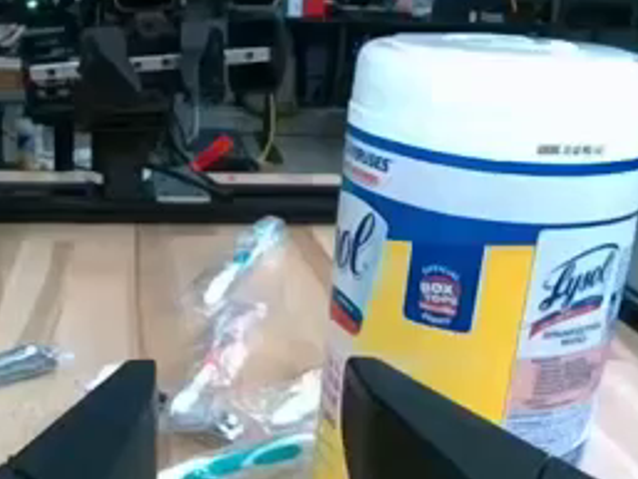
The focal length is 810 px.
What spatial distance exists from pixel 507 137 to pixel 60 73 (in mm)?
388

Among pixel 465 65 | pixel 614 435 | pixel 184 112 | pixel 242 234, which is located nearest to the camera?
pixel 465 65

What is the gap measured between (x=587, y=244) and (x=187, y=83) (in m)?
0.36

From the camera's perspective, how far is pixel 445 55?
270 mm

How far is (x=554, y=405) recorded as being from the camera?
0.970 feet

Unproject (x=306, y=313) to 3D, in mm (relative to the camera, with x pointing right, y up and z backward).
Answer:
(-11, -53, -580)

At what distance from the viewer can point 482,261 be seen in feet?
0.90

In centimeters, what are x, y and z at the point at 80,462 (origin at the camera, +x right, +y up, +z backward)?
(-2.2, -2.1, -7.1)

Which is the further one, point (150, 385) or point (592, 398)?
point (592, 398)

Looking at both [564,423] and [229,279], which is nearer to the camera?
[564,423]

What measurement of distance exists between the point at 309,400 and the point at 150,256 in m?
0.26

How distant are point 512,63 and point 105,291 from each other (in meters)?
0.40

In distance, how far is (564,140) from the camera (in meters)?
0.26

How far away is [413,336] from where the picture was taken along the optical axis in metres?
0.29

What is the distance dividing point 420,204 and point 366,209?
2.6 centimetres

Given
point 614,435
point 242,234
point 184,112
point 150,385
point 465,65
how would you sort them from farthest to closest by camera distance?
point 242,234 → point 184,112 → point 614,435 → point 465,65 → point 150,385

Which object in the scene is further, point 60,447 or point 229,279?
point 229,279

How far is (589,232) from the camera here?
0.907ft

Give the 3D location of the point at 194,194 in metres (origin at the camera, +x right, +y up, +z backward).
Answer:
(-0.121, 0.043, -0.768)

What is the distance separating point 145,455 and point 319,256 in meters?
0.61

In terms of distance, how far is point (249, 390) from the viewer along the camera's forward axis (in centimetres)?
46.7

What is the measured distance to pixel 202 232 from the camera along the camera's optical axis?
73.2cm

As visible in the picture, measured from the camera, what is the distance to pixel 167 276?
62.6 centimetres
